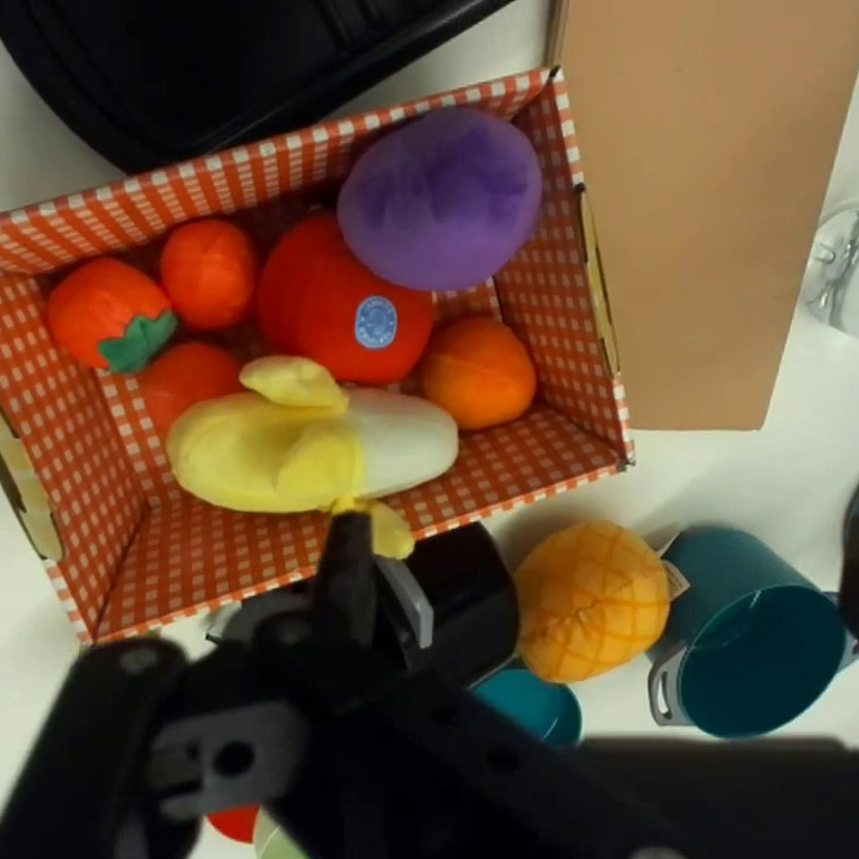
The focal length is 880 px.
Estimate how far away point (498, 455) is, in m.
0.434
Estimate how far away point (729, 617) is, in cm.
60.9
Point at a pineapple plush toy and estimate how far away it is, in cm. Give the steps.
Pixel: (593, 586)
Edges: (565, 530), (611, 668)
Apparent size = sqrt((611 - 565)^2 + (668 - 530)^2) = 145 px
Actual size ≈ 8.2 cm
Distance = focal length * actual size / apparent size = 880 * 8.2 / 145 = 49.8 cm
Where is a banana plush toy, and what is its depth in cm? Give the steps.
Pixel: (302, 445)
Edges: (292, 511), (332, 378)
Apparent size = sqrt((332 - 292)^2 + (511 - 378)^2) = 139 px
Actual size ≈ 5.9 cm
Distance = focal length * actual size / apparent size = 880 * 5.9 / 139 = 37.4 cm
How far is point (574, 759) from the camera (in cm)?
9.2
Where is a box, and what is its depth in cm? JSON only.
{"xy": [153, 556], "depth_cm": 42.1}
